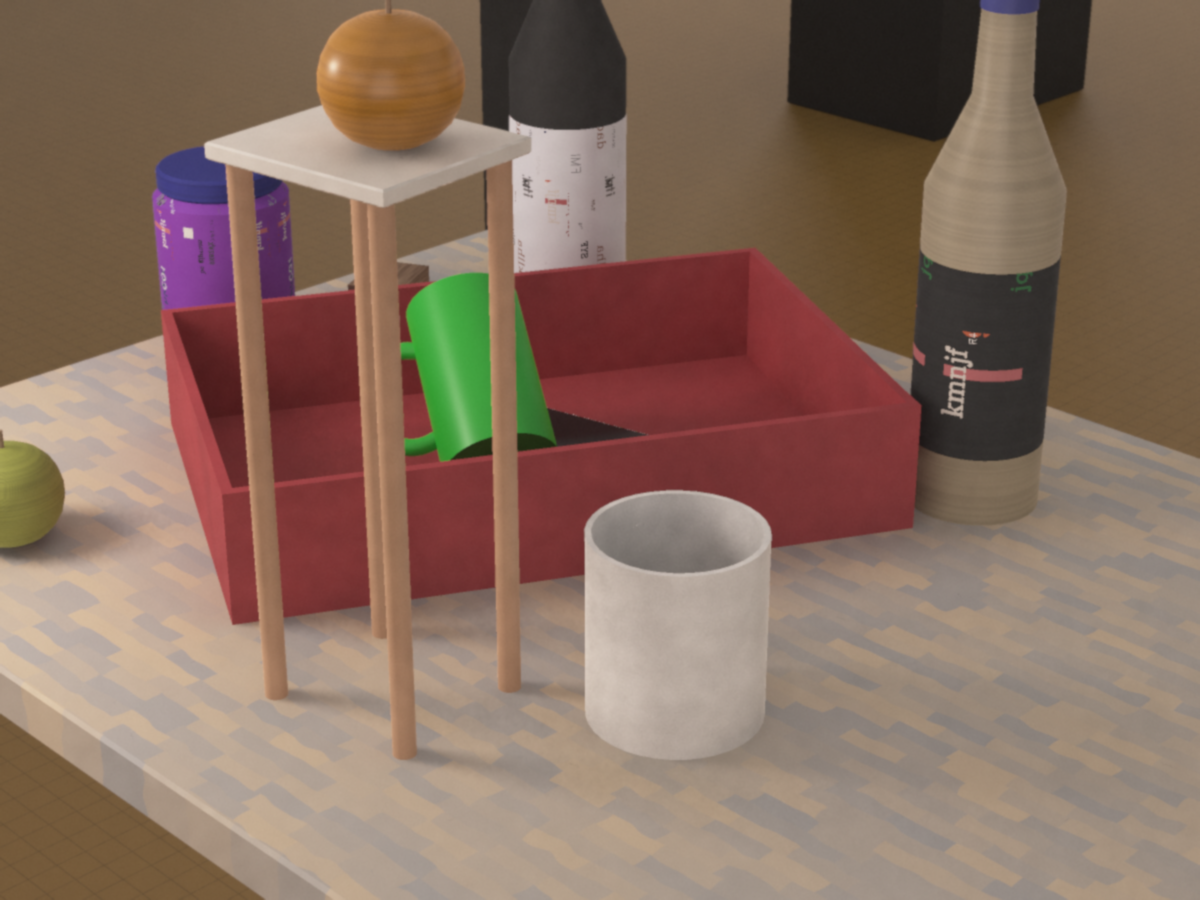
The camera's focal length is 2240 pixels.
<question>whats closer to the camera the mug at (676, 628) or the bottle at (988, 288)
[a] the bottle
[b] the mug</question>
<answer>b</answer>
<question>Depth estimate for the spot at (272, 390), please.
[a] 95 centimeters
[b] 65 centimeters
[c] 201 centimeters
[d] 138 centimeters</question>
<answer>d</answer>
<question>How big is the depth gap between the spot at (918, 486) and the spot at (670, 757)?
[a] 23 centimeters
[b] 11 centimeters</question>
<answer>a</answer>
<question>What depth would a depth sensor at the camera report for the spot at (214, 712)?
[a] 107 centimeters
[b] 227 centimeters</question>
<answer>a</answer>
